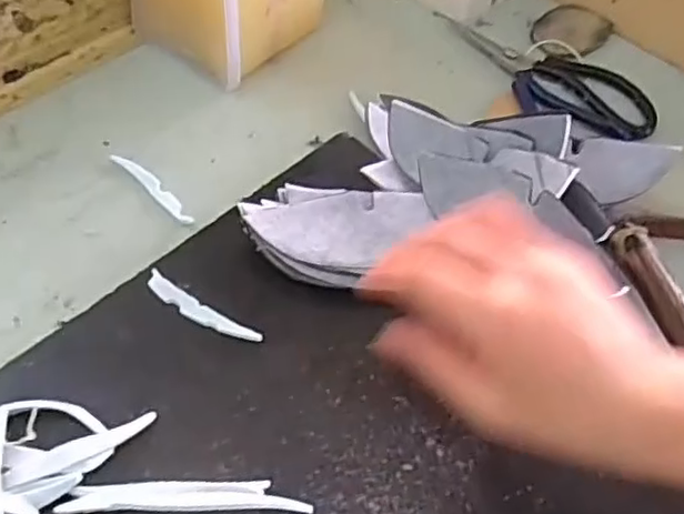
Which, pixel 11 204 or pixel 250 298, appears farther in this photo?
pixel 11 204

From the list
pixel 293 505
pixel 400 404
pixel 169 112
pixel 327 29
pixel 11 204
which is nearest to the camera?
pixel 293 505

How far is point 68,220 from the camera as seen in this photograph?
461 millimetres

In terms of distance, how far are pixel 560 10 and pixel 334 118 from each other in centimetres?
23.4

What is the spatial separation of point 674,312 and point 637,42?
302mm

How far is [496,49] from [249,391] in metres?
0.366

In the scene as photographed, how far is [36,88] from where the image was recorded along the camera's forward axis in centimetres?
53.1

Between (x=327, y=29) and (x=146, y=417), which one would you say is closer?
(x=146, y=417)

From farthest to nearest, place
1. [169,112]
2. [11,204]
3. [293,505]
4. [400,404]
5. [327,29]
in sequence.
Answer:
[327,29] → [169,112] → [11,204] → [400,404] → [293,505]

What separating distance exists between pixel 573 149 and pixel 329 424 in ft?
0.911

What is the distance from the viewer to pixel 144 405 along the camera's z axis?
14.28 inches

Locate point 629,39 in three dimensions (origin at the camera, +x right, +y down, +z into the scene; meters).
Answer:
(0.252, -0.192, 0.613)

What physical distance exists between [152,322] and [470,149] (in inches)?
8.94

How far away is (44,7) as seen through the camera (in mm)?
507

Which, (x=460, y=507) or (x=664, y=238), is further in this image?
(x=664, y=238)

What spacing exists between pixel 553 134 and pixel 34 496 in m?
0.346

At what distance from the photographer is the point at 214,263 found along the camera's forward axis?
41.6 centimetres

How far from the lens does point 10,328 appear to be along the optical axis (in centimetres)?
41.7

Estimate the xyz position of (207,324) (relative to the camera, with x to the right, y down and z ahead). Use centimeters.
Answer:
(-7.5, 3.7, 38.9)

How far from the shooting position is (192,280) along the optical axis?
16.03 inches

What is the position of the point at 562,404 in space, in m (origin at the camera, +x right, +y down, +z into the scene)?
(0.084, 0.056, 0.271)

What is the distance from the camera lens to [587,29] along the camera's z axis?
0.597 m

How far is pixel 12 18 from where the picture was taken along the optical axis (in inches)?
19.42
